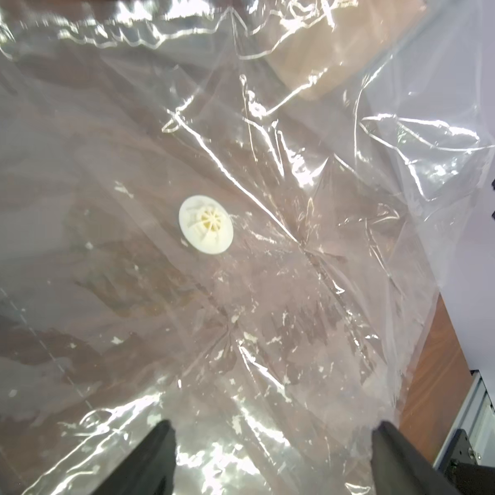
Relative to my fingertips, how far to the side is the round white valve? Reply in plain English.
Centering the tool tip on the round white valve calls for a sideways translation of 0.061 m left.
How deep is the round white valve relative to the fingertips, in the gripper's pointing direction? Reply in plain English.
The remaining forward travel before the fingers are even with the round white valve is 0.175 m.
